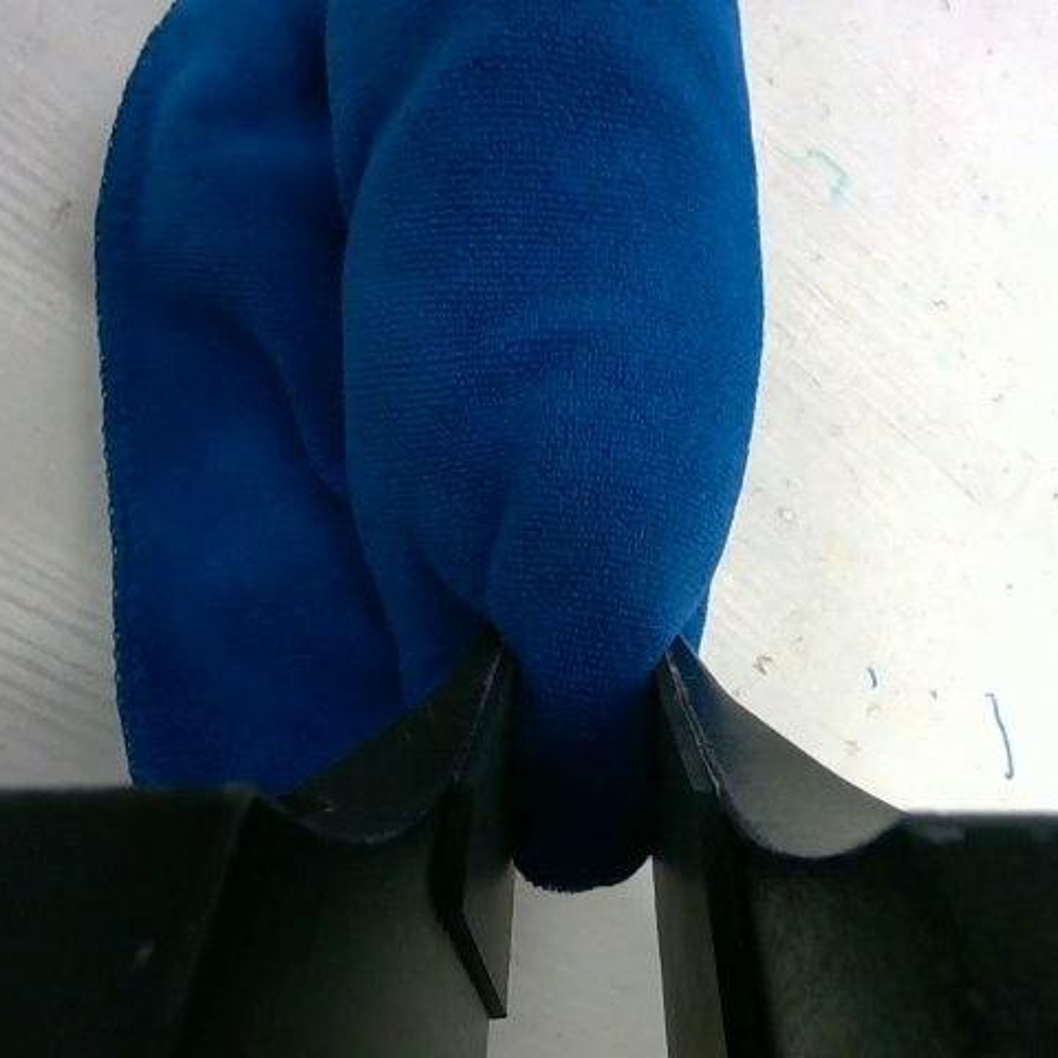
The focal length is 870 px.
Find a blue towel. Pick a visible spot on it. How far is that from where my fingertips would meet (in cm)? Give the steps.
Where the fingertips would meet: at (584, 647), depth: about 14.9 cm
Blue towel: at (430, 254), depth: about 12.2 cm
Ahead = object depth - fingertip depth = 12.2 - 14.9 = -2.7 cm
Right of the fingertips: about -2.1 cm
Down from the fingertips: about -5.8 cm
Straight-line distance = sqrt(ahead^2 + right^2 + down^2) = sqrt((-2.7)^2 + (-2.1)^2 + (-5.8)^2) = 6.7 cm
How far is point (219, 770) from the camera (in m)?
0.15
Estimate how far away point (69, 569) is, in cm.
15.5
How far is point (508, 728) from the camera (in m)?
0.11
